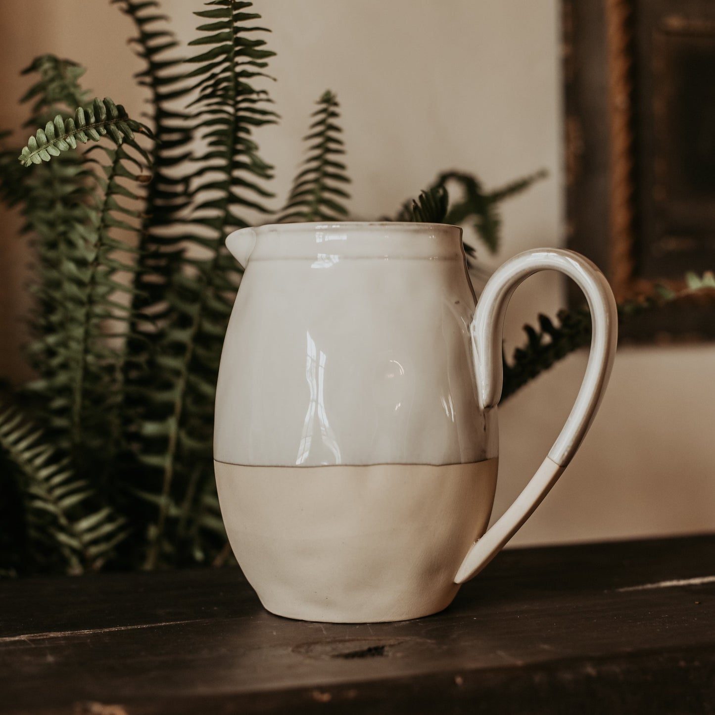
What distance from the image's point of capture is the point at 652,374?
3.28 feet

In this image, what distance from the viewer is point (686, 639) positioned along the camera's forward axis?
0.45 m

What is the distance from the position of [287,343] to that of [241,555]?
0.15 m

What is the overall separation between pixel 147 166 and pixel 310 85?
1.02 feet

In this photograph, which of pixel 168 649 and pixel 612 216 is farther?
pixel 612 216

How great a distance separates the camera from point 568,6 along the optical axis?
938 millimetres

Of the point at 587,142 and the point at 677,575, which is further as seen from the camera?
the point at 587,142

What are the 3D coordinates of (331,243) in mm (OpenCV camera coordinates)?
(-16, -70, 471)

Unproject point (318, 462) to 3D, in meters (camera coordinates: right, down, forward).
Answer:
(-0.02, 0.06, 0.45)

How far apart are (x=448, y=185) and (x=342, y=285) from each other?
0.57 metres

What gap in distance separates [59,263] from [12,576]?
0.29 m

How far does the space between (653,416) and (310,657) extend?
0.72 m

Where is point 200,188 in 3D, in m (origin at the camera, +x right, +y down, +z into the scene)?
(-0.13, -0.14, 0.65)

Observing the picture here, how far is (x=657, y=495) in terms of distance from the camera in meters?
1.03

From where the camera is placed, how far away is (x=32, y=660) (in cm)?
43

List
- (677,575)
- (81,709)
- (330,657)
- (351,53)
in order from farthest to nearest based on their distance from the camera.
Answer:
(351,53)
(677,575)
(330,657)
(81,709)

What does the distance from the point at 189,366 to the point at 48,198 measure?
201 mm

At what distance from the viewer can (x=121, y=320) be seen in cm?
69

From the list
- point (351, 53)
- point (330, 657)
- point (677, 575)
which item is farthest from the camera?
point (351, 53)

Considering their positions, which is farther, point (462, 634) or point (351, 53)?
point (351, 53)

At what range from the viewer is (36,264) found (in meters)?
0.79

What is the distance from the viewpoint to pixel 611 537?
1.01 meters

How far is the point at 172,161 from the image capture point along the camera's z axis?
670 millimetres
